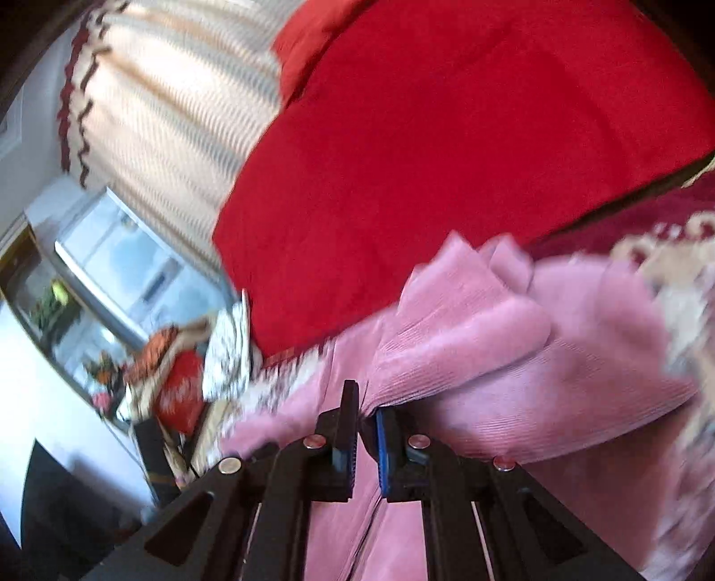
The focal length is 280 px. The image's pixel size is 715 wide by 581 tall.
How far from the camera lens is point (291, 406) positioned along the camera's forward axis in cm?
37.2

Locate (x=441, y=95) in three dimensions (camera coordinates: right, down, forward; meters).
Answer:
(0.117, -0.323, 0.297)

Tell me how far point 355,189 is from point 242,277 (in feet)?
1.88

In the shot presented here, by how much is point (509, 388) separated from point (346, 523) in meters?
0.18

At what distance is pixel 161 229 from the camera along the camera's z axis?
1.15 m

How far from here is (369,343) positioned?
0.34m

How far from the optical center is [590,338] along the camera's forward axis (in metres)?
0.11

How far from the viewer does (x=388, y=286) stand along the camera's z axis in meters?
0.47

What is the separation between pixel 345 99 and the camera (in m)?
0.40

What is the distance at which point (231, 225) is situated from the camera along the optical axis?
0.81 metres

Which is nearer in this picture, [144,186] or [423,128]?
[423,128]

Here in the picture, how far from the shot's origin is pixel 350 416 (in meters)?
0.09

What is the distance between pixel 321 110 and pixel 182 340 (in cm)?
86.8

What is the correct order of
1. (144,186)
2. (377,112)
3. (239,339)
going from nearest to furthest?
(377,112), (239,339), (144,186)

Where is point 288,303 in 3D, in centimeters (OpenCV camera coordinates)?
(-19.1, -2.6, 69.3)

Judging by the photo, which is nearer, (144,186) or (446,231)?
(446,231)

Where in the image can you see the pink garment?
(469,330)

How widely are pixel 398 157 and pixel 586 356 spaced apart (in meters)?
0.40
